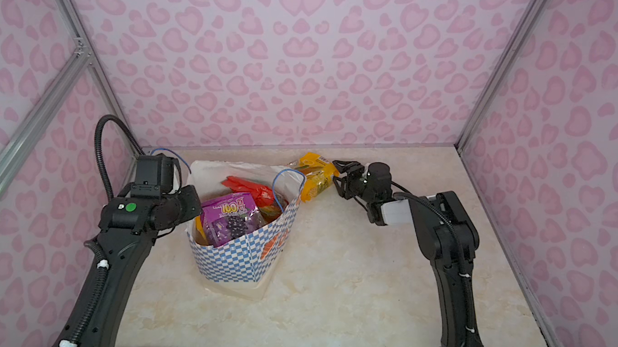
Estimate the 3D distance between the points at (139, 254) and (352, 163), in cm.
70.0
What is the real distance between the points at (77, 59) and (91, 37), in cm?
8.7
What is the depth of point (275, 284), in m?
0.907
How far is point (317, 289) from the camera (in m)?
0.910
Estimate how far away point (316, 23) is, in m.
0.935
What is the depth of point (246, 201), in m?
0.813
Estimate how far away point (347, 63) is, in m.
1.023
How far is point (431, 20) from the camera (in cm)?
92.7
